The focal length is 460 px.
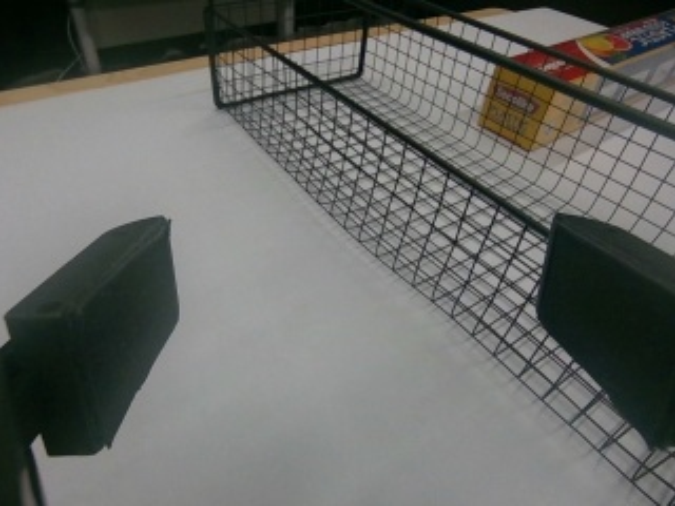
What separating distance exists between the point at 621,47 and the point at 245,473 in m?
0.432

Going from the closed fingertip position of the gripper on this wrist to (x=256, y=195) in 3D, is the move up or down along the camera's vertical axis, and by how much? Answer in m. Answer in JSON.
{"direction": "up", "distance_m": 0.032}

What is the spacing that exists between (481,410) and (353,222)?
13.2 cm

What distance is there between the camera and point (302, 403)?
18.7cm

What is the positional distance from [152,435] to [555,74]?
0.345 meters

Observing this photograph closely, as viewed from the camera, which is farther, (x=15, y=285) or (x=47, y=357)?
(x=15, y=285)

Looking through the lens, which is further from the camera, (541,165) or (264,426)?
(541,165)

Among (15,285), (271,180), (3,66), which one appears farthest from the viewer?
(3,66)

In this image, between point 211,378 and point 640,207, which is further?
point 640,207

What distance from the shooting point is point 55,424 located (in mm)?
69

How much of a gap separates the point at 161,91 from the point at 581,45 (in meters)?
0.355

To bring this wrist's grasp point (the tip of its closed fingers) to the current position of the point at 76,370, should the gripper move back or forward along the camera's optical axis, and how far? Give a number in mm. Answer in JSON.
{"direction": "back", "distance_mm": 41}

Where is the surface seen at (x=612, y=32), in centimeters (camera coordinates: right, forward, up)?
(24.4, 40.8, 19.6)

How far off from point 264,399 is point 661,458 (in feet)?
0.522

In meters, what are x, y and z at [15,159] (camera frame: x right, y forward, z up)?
(-0.214, 0.298, 0.062)

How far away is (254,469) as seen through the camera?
0.165 meters

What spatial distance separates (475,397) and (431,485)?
0.147 feet

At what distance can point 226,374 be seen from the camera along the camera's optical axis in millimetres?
193

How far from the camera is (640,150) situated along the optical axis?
0.376m

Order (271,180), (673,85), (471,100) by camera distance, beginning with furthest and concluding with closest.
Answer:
(673,85), (471,100), (271,180)

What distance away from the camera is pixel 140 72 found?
432 millimetres

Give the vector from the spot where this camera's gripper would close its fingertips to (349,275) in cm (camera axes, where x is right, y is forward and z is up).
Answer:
(0.3, 13.7, -1.6)

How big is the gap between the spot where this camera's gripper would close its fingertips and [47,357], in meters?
0.065

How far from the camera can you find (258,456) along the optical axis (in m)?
0.169

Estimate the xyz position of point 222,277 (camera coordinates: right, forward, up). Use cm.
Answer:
(-5.9, 23.5, -1.3)

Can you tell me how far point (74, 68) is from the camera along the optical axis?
1678 millimetres

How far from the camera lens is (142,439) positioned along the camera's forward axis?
16.9 cm
